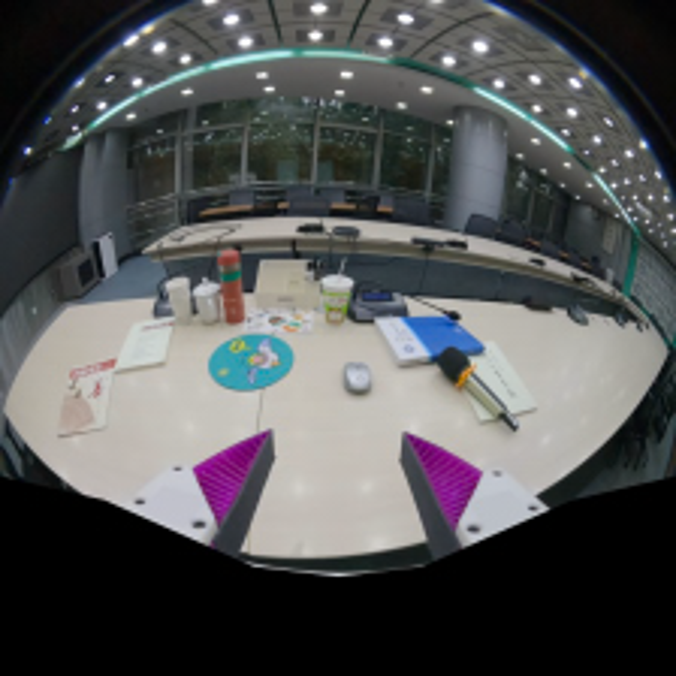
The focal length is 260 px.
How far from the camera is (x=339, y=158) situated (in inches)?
175.04

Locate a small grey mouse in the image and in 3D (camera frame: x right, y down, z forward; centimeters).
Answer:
[357, 378], at (4.2, 9.1, 57.5)

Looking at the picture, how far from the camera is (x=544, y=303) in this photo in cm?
108.8

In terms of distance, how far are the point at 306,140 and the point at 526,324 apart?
16.762 ft

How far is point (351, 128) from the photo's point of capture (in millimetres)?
4058

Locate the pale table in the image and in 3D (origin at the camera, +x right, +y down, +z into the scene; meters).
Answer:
(333, 454), at (-0.009, 0.211, 0.444)

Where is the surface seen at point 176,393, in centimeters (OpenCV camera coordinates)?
(-37.4, 13.1, 51.8)

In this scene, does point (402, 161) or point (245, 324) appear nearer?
point (245, 324)

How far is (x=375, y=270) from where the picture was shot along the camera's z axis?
2563 millimetres

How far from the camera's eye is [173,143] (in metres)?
3.216

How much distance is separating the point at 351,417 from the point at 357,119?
18.780ft

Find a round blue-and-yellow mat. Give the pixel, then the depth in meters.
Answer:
(251, 363), 0.630 meters

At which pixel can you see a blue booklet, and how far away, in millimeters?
(424, 339), 727 millimeters

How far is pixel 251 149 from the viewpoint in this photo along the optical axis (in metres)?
3.928

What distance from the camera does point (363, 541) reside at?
0.306m

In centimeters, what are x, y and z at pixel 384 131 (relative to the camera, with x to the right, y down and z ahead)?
(96.7, -430.4, 418.7)

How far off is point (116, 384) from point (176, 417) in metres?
0.253

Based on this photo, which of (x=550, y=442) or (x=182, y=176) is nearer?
(x=550, y=442)

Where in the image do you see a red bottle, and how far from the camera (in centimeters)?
(230, 285), 70.8 centimeters

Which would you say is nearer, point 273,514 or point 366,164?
point 273,514

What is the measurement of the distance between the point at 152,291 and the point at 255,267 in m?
1.571

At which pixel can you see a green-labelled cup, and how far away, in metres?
[336, 297], 0.740 metres

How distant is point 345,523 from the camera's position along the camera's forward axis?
33.2cm
